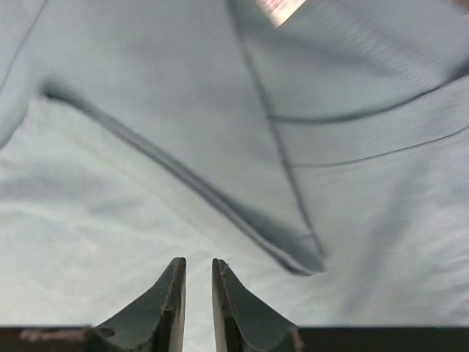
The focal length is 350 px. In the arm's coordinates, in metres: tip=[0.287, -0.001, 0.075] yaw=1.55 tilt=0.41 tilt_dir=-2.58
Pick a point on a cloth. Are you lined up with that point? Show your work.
Cloth: pixel (136, 135)
Where the gripper would land: (225, 199)
Offset right in the picture ≈ -0.050 m
Offset up in the picture ≈ 0.034 m
Picture right, in the arm's axes = (cos(yaw), sin(yaw)) = (cos(1.55), sin(1.55)) = (0.021, 1.000)
Picture up, in the arm's axes = (-sin(yaw), cos(yaw)) = (-1.000, 0.021)
Move = offset right × picture right + offset up × picture up = -0.050 × (0.021, 1.000) + 0.034 × (-1.000, 0.021) = (-0.035, -0.049) m
Goal = tip + move = (0.287, -0.001) + (-0.035, -0.049) = (0.252, -0.050) m
Distance to move = √((-0.035)² + (-0.049)²) = 0.060 m
Lined up (within 0.02 m)? 0.060 ≥ 0.02, so no
